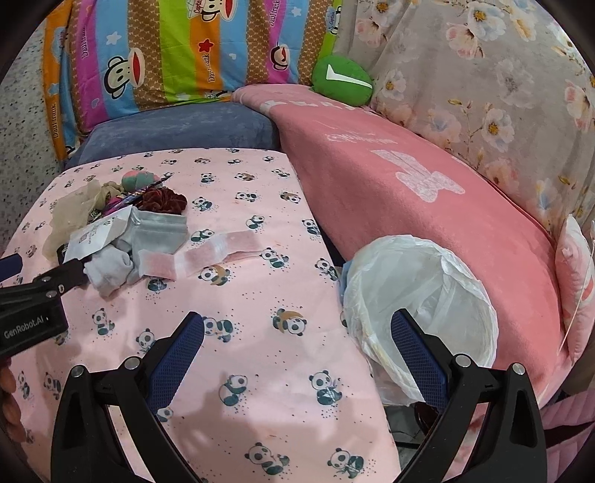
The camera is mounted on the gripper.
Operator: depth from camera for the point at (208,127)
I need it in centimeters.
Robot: The depth is 65.0 centimeters.
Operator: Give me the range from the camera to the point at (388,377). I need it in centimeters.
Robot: The depth is 20.6 centimeters.
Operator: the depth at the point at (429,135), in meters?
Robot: Roughly 0.880 meters from the viewpoint.
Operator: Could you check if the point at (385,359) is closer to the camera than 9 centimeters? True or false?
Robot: false
